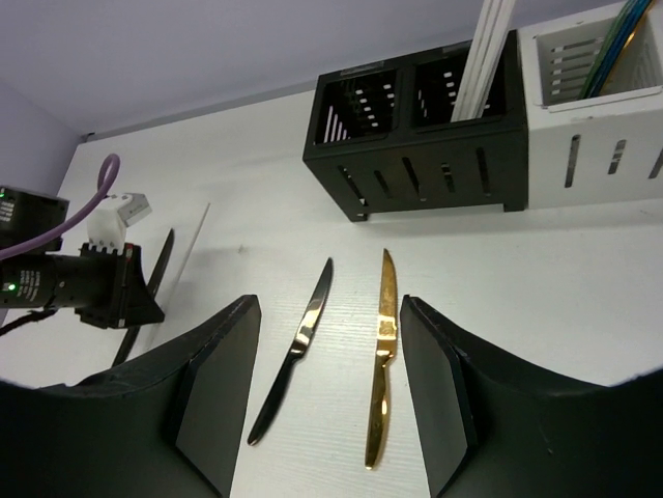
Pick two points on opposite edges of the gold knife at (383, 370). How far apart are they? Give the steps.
Physical size: about 19.6 cm
Opposite edges: (374, 466), (393, 264)
Size in pixels = sqrt((393 - 374)^2 + (466 - 264)^2) = 203 px
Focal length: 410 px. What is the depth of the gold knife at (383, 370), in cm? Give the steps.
Distance = focal length * physical size / size in pixels = 410 * 19.6 / 203 = 39.6 cm
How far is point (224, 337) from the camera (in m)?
0.104
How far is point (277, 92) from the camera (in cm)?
65.6
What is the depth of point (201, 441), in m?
0.087
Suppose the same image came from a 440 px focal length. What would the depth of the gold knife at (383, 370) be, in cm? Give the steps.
Distance = focal length * physical size / size in pixels = 440 * 19.6 / 203 = 42.5 cm
